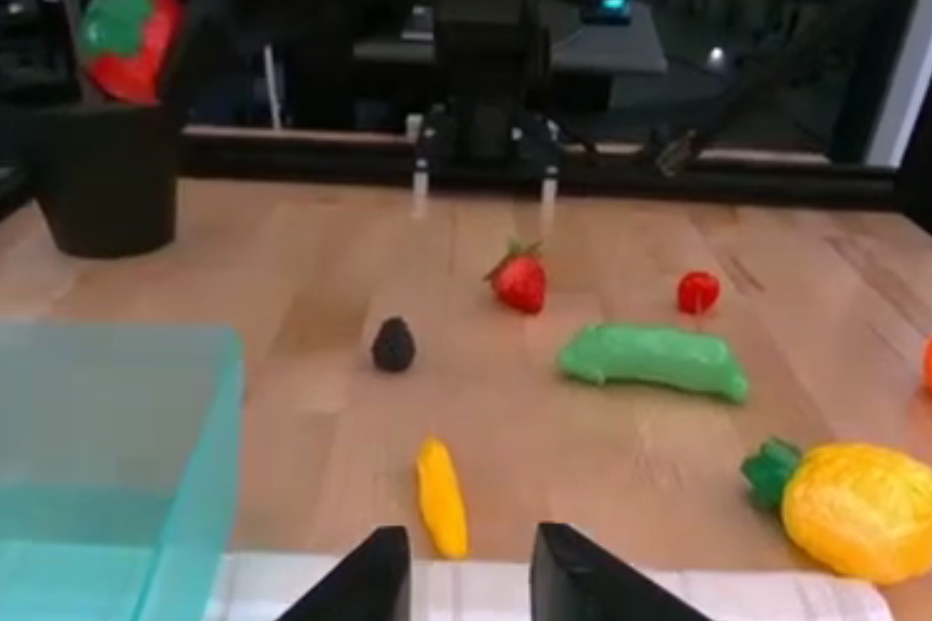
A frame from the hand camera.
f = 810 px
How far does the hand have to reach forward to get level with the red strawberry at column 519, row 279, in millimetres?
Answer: Around 392 millimetres to go.
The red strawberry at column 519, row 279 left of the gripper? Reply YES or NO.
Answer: NO
